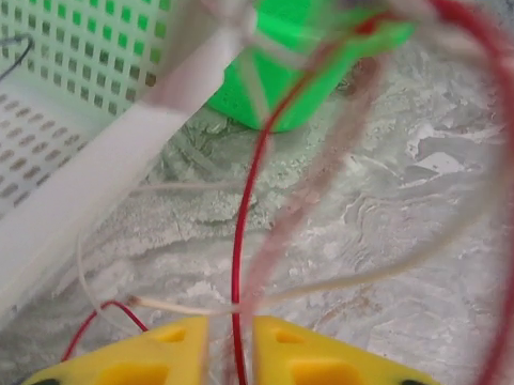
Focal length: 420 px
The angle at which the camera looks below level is 50°.
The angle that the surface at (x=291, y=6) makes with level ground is 3°.
